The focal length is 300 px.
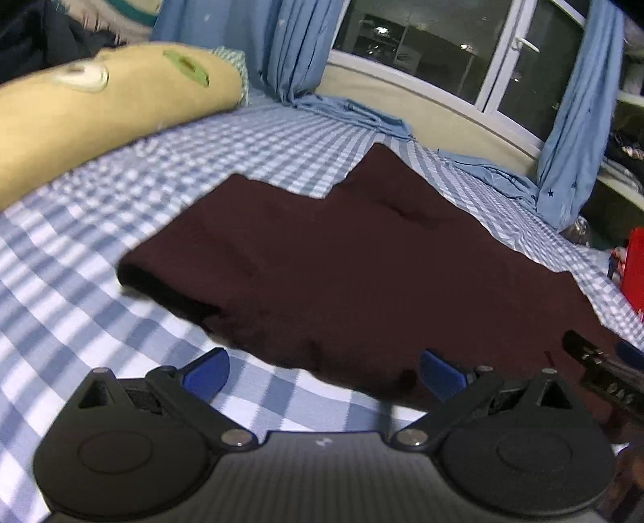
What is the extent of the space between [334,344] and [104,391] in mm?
127

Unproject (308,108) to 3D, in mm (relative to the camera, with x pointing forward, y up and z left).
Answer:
(1062, 688, 66)

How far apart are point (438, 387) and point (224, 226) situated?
202mm

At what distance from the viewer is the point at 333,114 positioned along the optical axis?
1.067 meters

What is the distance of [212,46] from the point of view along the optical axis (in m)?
1.024

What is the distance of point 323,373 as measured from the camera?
170 millimetres

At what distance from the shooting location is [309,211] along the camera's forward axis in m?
0.294

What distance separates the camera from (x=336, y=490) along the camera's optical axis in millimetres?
44

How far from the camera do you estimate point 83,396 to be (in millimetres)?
65

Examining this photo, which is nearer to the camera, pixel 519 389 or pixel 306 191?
pixel 519 389

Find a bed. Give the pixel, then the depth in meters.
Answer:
(81,241), 0.189 meters

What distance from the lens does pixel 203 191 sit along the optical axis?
12.09 inches

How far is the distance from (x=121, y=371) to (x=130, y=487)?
0.389ft

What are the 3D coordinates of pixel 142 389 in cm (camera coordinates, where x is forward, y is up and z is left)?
(8.1, -3.6, 6.0)

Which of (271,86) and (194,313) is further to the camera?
(271,86)

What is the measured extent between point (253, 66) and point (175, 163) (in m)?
1.076

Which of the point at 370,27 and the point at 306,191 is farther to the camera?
the point at 370,27

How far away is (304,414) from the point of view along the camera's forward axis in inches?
5.85
